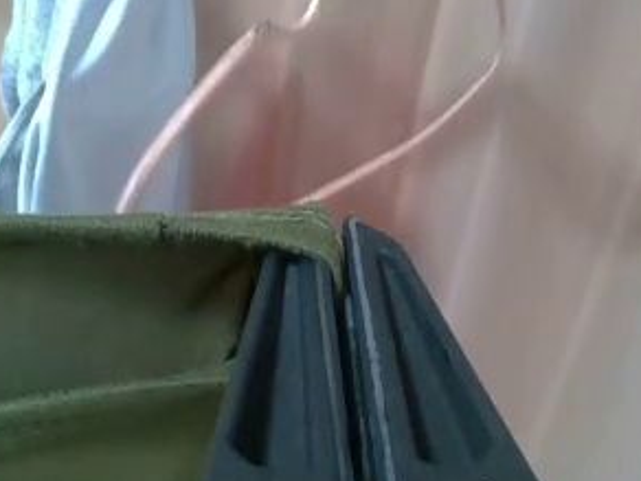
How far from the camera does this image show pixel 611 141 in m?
0.583

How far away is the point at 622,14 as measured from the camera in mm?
550

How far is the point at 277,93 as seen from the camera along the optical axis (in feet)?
2.245

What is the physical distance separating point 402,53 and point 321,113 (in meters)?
0.094

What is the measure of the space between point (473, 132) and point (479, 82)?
47 mm

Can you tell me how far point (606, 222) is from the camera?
606mm

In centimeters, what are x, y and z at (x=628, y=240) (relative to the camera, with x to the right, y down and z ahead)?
(25.3, 0.1, 60.4)

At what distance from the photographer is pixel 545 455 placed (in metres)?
0.711

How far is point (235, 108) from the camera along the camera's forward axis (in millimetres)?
705

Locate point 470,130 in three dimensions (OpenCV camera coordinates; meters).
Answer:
(0.127, -0.093, 0.627)

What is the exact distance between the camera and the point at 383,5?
0.618 meters

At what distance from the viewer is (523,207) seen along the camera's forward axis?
2.073ft

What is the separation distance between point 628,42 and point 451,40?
0.135 metres

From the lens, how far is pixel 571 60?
575 mm

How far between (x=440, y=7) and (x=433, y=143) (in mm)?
114

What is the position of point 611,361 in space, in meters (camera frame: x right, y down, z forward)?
(0.257, 0.108, 0.647)
